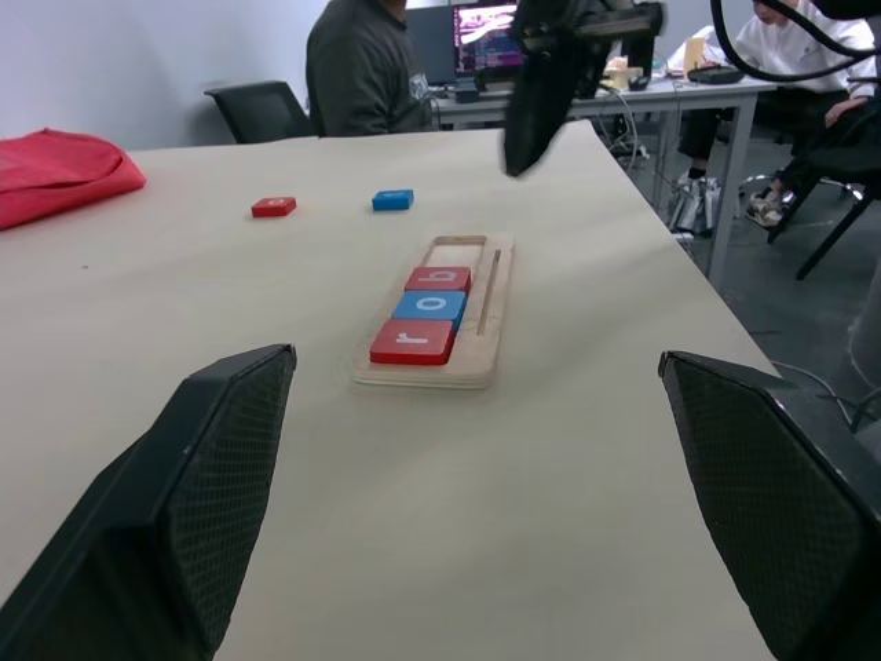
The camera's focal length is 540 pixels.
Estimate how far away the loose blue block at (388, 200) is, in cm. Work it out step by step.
Physical size ~ 3.3 cm
Edge pixels: (372, 200), (413, 200)
Size in the image = 413 - 372 = 41 px
Distance from the camera = focal length * physical size / size in the image = 540 * 3.3 / 41 = 43.5 cm
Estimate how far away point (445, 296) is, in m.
0.245
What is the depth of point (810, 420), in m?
0.066
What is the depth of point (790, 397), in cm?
7.0
